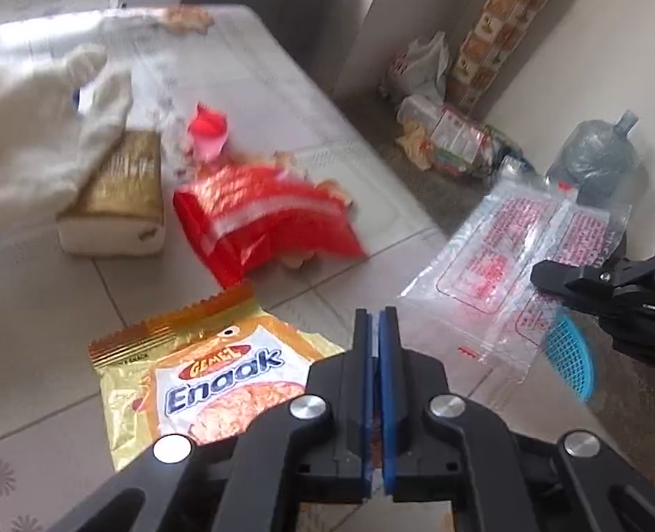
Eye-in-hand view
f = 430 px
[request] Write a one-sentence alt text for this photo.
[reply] Robot grippers above a pale, tile-patterned surface with colorful snack packaging and a clear plastic bag.
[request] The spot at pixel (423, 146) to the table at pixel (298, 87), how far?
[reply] Just about 39.1 inches.
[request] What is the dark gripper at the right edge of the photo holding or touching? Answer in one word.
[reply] Bag
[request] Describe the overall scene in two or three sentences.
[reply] A dark gripper with two closed fingers reaches over a light, tile-patterned surface holding a yellow and orange snack packet, a shiny red packet and a gold and white pack. A white glove is at the left, and another dark gripper at the right is by a clear plastic bag with red print. In the background, bags and a large clear bluish bottle sit on the floor near the wall.
